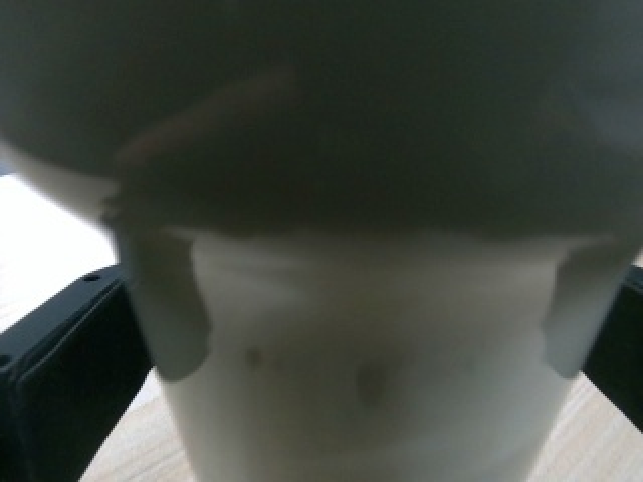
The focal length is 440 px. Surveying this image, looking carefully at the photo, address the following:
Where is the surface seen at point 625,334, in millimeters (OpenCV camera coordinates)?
(55, 17, 77)

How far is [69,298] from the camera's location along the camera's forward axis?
7.4cm

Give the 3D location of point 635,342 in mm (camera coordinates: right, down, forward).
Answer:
(55, 18, 75)

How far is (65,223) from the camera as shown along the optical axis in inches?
13.17

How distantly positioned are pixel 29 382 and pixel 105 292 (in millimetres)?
23

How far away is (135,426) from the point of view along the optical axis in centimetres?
17.9

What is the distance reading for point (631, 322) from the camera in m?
0.075

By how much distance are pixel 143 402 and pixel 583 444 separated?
0.587 feet

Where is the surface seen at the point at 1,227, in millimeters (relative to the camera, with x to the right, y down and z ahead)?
(-242, -10, 332)

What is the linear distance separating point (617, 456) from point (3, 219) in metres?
0.418

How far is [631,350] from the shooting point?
7.6cm

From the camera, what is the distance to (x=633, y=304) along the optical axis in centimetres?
7.5

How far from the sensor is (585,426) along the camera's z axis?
0.170m

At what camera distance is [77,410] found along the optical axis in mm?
67

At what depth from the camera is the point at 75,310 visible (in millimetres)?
70
